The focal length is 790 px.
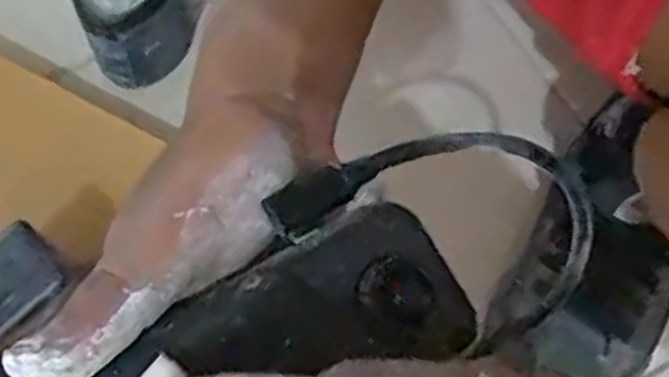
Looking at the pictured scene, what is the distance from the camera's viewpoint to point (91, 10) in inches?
20.71

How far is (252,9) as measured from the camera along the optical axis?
290 mm

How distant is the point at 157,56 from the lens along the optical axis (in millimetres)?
577

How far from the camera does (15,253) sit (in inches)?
17.18

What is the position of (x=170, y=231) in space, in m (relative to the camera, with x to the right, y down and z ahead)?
(-0.043, 0.011, 0.202)

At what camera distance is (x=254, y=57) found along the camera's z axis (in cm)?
26.8

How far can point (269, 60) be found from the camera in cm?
27.2

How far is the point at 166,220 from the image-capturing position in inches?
8.02

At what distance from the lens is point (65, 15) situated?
35.79 inches

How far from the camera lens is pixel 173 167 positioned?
0.22 m

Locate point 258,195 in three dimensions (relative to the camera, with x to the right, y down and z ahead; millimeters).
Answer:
(-22, 2, 219)

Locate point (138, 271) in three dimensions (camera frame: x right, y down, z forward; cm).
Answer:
(-5.0, 2.1, 19.4)
